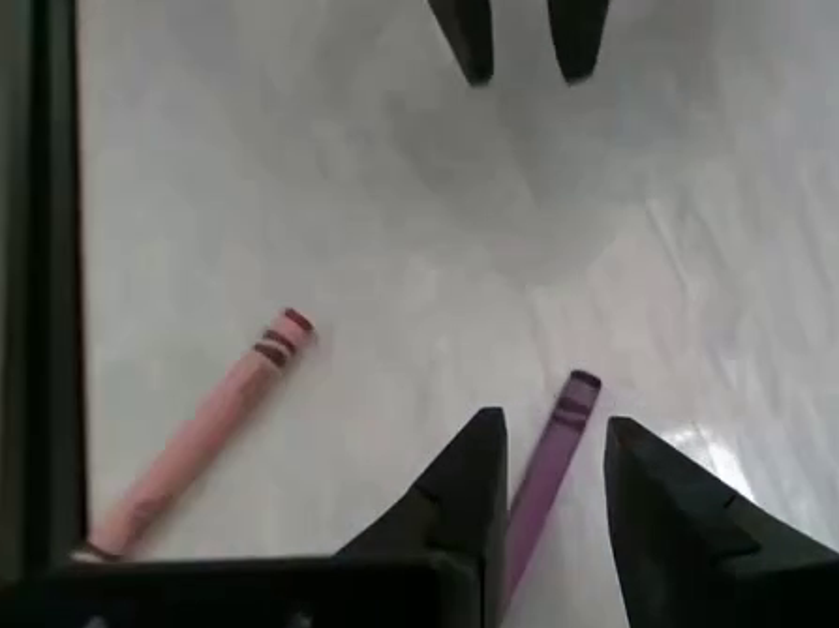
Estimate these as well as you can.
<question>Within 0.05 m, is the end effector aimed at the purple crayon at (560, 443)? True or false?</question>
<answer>True</answer>
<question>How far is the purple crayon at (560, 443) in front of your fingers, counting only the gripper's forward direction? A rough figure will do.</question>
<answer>Still 6 cm.</answer>
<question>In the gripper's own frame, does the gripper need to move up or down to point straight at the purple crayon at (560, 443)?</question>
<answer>Go down.</answer>
